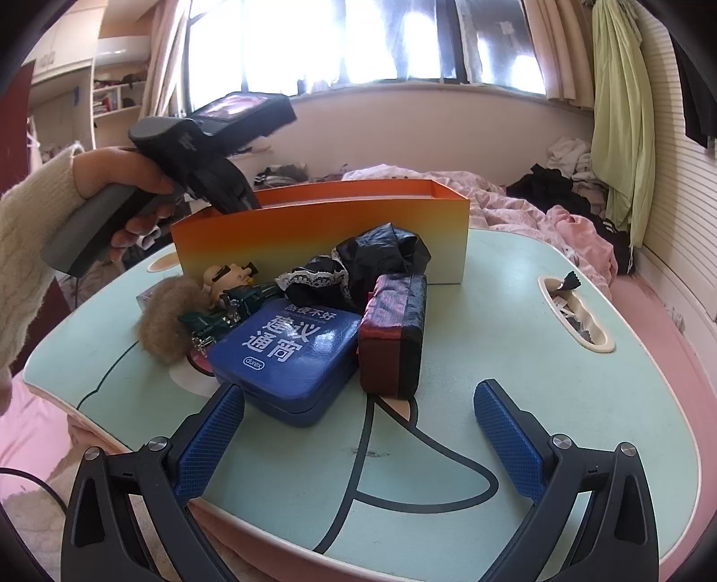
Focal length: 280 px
Estimate the distance between the camera and point (143, 432). Measure in inches.
=> 3.4
Tell me the distance from the viewpoint to point (412, 72). Measure in inches.
=> 32.3
is point (471, 257) behind point (490, 333) depth-wise
=> Yes.
